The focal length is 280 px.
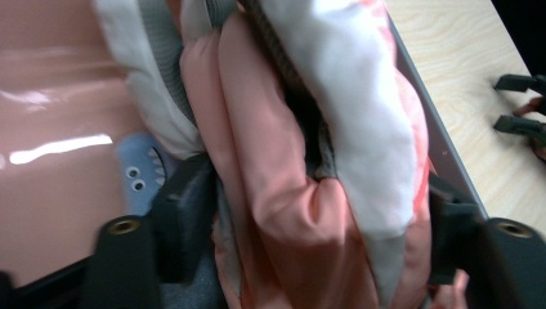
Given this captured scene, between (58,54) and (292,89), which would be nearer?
(292,89)

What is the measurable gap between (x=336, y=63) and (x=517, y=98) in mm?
537

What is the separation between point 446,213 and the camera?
0.070m

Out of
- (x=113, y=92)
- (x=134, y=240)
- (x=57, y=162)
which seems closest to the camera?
(x=134, y=240)

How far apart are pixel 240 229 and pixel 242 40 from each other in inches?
2.08

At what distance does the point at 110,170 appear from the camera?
15.4cm

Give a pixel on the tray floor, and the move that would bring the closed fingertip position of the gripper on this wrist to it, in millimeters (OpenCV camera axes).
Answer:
(52, 97), offset (-131, -39, 39)

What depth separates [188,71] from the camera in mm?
84

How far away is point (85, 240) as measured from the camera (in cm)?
14.1

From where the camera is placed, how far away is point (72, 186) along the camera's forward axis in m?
0.145

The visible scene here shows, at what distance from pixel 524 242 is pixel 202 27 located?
0.324 ft

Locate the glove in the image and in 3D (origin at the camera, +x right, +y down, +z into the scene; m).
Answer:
[359, 129], at (0.020, -0.006, 0.063)

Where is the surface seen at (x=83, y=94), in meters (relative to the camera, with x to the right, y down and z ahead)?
(-0.109, -0.035, 0.159)

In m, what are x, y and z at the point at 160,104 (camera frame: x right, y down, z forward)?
(-0.036, -0.016, 0.089)

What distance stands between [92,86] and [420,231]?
18.0 cm

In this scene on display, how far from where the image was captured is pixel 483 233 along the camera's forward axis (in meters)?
0.066

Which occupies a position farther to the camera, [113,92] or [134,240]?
[113,92]

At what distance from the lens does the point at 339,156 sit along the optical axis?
67mm

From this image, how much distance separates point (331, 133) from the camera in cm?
6.7
